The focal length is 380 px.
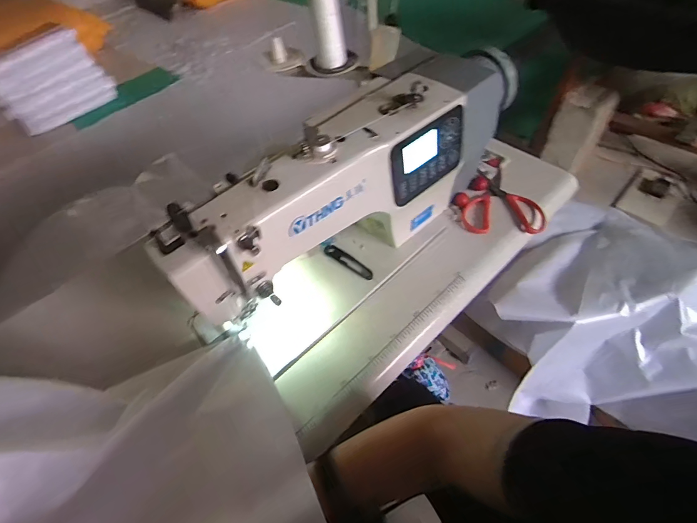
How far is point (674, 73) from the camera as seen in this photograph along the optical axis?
145.3 cm

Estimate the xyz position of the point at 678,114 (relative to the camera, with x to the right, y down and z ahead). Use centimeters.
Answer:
(141.6, -63.0, 162.0)

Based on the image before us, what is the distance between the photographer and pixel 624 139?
1.788 m

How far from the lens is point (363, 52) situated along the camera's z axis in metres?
0.893

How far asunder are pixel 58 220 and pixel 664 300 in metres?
1.842

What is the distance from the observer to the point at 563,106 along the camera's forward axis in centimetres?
155.0

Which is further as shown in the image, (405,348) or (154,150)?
(154,150)

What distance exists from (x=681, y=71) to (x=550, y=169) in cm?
117.4

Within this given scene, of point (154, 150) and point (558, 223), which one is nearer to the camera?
point (558, 223)

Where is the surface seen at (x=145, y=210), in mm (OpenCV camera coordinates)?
(-794, -199, 1476)

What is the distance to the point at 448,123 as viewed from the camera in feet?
1.776

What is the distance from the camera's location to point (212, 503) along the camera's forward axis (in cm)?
39.9

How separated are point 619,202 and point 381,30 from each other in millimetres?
1243

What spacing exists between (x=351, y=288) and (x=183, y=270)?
11.62 inches

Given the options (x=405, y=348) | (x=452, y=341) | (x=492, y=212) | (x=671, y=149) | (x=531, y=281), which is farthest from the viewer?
(x=671, y=149)

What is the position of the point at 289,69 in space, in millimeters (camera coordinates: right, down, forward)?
(-145, -470, 923)

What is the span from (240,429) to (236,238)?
23.0 centimetres

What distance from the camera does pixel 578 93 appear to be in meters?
1.411

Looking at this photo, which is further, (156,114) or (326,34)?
(156,114)

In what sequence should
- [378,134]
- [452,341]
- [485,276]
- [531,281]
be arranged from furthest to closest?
[452,341] → [531,281] → [485,276] → [378,134]

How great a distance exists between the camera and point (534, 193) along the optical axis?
80.9 centimetres

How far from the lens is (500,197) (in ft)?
2.337

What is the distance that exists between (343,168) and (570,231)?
69.8cm
